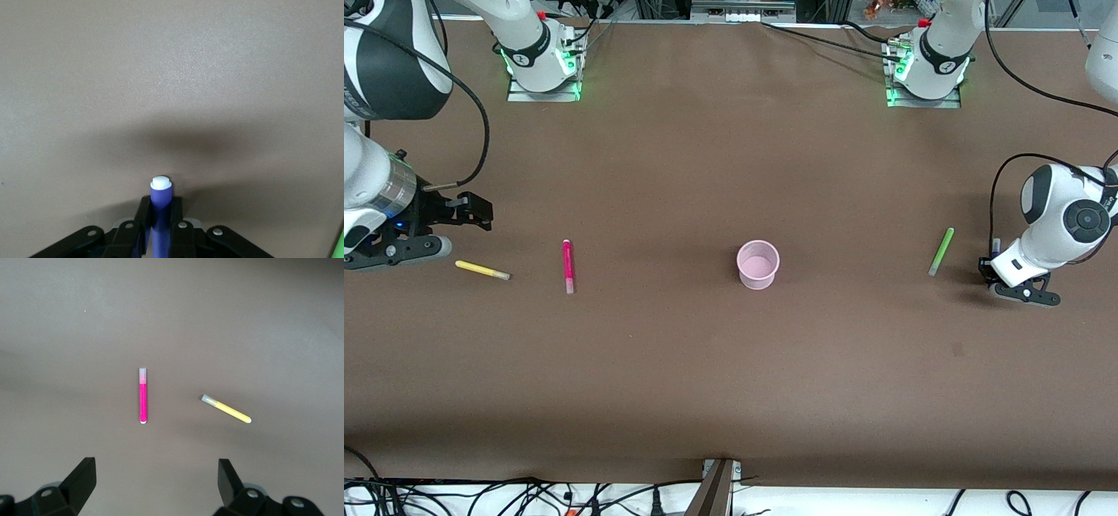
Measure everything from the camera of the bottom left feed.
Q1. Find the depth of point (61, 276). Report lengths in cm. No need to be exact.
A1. Roughly 43 centimetres.

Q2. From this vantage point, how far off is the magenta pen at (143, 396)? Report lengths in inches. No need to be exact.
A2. It's 19 inches away.

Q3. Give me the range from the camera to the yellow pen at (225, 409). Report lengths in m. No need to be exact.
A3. That's 0.49 metres.

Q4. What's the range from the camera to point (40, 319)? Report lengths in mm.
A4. Roughly 450 millimetres from the viewpoint.

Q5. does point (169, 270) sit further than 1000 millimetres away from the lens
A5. nope

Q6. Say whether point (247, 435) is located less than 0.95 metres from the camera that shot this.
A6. yep

